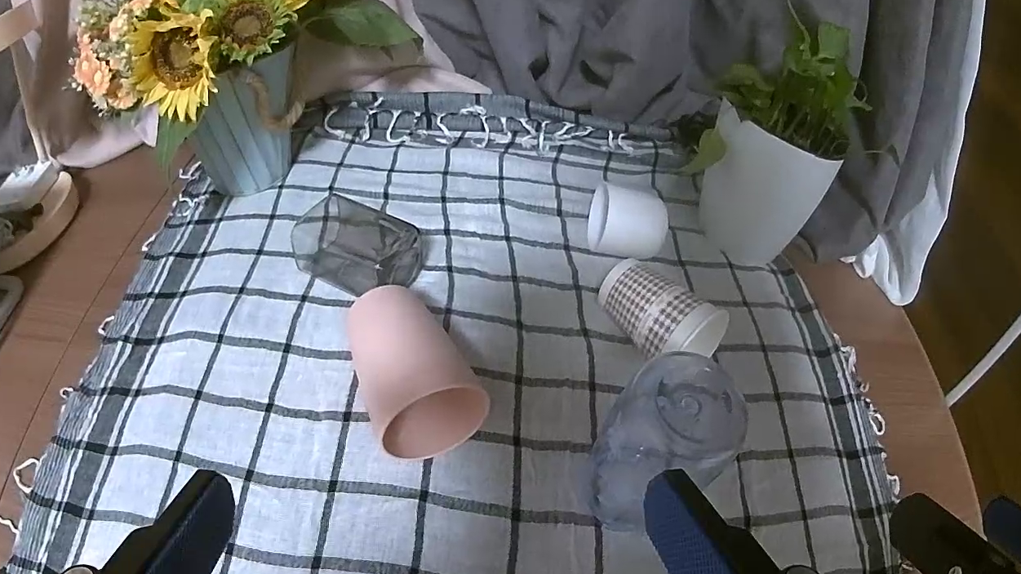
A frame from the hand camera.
Which is the far one, the checked cloth or the green plant?
the green plant
How wide is the pink cup seen at (413,374), for grasping purposes? Round it. Say it as you would aloud.
seven centimetres
Guess how far the checked paper cup seen at (662,309) is from the lens. Round it. Say it as you would aloud.
thirty-five centimetres
Figure out the length of the pink cup seen at (413,374). Round it. Say it as you would aloud.
twelve centimetres
What's the length of the vector from the white cup seen at (629,219) to the pink cup seen at (413,374)? Round it. Say it as you would aloud.
twenty-six centimetres
